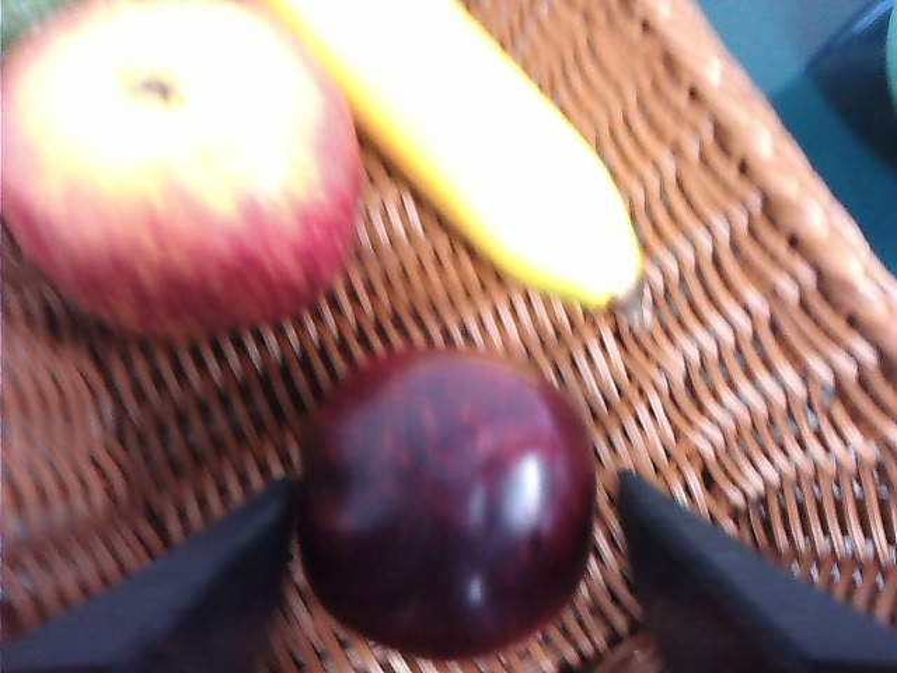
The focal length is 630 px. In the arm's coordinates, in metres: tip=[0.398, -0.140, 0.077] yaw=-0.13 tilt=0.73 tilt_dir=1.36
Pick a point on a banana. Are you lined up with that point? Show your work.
Banana: pixel (477, 156)
Where the gripper would land if lowered vertically: (464, 490)
Error right in the image ≈ 0.003 m
Error up in the image ≈ 0.076 m
Image right, in the arm's axes = (cos(yaw), sin(yaw)) = (cos(-0.13), sin(-0.13)) = (0.992, -0.130)
Image up, in the arm's axes = (-sin(yaw), cos(yaw)) = (0.130, 0.992)
Move = error right · image right + error up · image up = 0.003 · (0.992, -0.130) + 0.076 · (0.130, 0.992) = (0.013, 0.075) m
New position = tip + move = (0.398, -0.140) + (0.013, 0.075) = (0.411, -0.065) m
Length of the move = √(0.013² + 0.075²) = 0.076 m
Lined up (within 0.02 m)? 0.076 ≥ 0.02, so no
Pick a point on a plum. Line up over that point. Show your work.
Plum: pixel (446, 502)
Where the gripper would land if lowered vertically: (464, 490)
Error right in the image ≈ -0.005 m
Error up in the image ≈ -0.006 m
Image right, in the arm's axes = (cos(yaw), sin(yaw)) = (cos(-0.13), sin(-0.13)) = (0.992, -0.130)
Image up, in the arm's axes = (-sin(yaw), cos(yaw)) = (0.130, 0.992)
Move = error right · image right + error up · image up = -0.005 · (0.992, -0.130) + (-0.006) · (0.130, 0.992) = (-0.006, -0.005) m
New position = tip + move = (0.398, -0.140) + (-0.006, -0.005) = (0.392, -0.145) m
Length of the move = √((-0.006)² + (-0.005)²) = 0.008 m
Already lined up (within 0.02 m)? 0.008 < 0.02, so yes
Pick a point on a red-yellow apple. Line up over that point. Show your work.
Red-yellow apple: pixel (175, 156)
Where the gripper would land if lowered vertically: (464, 490)
Error right in the image ≈ -0.052 m
Error up in the image ≈ 0.052 m
Image right, in the arm's axes = (cos(yaw), sin(yaw)) = (cos(-0.13), sin(-0.13)) = (0.992, -0.130)
Image up, in the arm's axes = (-sin(yaw), cos(yaw)) = (0.130, 0.992)
Move = error right · image right + error up · image up = -0.052 · (0.992, -0.130) + 0.052 · (0.130, 0.992) = (-0.045, 0.058) m
New position = tip + move = (0.398, -0.140) + (-0.045, 0.058) = (0.353, -0.082) m
Length of the move = √((-0.045)² + 0.058²) = 0.073 m
Already lined up (within 0.02 m)? 0.073 ≥ 0.02, so no
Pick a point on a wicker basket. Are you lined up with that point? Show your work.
Wicker basket: pixel (757, 365)
Where the gripper would land if lowered vertically: (464, 490)
Error right in the image ≈ 0.071 m
Error up in the image ≈ 0.031 m
Image right, in the arm's axes = (cos(yaw), sin(yaw)) = (cos(-0.13), sin(-0.13)) = (0.992, -0.130)
Image up, in the arm's axes = (-sin(yaw), cos(yaw)) = (0.130, 0.992)
Move = error right · image right + error up · image up = 0.071 · (0.992, -0.130) + 0.031 · (0.130, 0.992) = (0.074, 0.022) m
New position = tip + move = (0.398, -0.140) + (0.074, 0.022) = (0.472, -0.118) m
Length of the move = √(0.074² + 0.022²) = 0.077 m
Lined up (within 0.02 m)? 0.077 ≥ 0.02, so no
